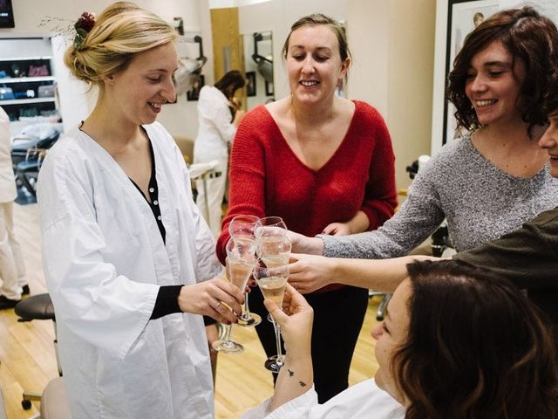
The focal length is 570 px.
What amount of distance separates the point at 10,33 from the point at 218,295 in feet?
19.6

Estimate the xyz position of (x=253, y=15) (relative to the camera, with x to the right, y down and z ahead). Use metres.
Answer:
(-0.30, -2.28, 6.71)

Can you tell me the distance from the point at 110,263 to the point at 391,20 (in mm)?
3392

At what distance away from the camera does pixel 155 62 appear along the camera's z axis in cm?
162

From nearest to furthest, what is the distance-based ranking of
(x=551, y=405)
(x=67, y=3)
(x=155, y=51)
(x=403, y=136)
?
1. (x=551, y=405)
2. (x=155, y=51)
3. (x=403, y=136)
4. (x=67, y=3)

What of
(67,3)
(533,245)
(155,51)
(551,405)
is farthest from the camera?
(67,3)

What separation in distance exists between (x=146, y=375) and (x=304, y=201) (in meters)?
0.75

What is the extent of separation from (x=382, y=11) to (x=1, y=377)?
3.68m

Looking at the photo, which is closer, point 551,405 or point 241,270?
point 551,405

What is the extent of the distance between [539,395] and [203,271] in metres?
1.27

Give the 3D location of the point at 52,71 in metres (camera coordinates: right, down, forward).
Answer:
(-3.80, -2.32, 9.60)

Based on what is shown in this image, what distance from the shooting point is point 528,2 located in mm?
3293

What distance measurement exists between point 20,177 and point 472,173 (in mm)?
7803

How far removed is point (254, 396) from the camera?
326 centimetres

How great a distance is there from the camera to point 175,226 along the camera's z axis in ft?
5.91

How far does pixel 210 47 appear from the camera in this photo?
748 centimetres

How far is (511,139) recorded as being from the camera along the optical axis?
157cm

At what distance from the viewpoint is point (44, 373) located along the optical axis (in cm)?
359

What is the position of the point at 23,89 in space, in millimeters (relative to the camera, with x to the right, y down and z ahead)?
(-4231, -1989, 9477)

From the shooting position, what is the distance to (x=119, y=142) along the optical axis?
1.74m

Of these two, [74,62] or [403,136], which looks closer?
[74,62]

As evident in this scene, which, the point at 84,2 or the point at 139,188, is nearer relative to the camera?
the point at 139,188

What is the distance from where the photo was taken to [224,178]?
631cm
